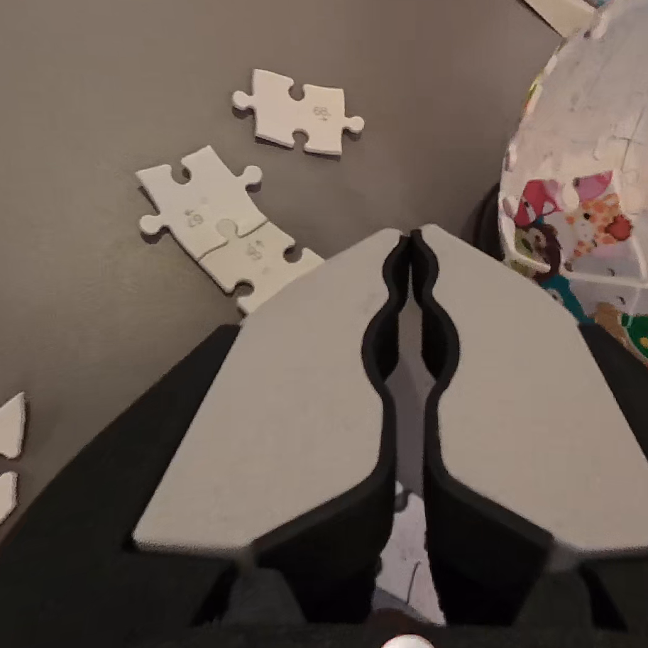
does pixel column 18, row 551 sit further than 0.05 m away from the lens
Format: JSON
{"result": true}
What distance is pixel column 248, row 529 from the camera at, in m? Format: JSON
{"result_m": 0.069}
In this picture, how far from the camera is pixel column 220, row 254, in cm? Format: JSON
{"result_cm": 17.4}
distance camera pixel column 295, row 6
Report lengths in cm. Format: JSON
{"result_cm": 19.7}
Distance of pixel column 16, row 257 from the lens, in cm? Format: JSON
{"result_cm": 16.5}
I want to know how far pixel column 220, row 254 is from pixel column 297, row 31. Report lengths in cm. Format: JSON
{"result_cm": 8.7}
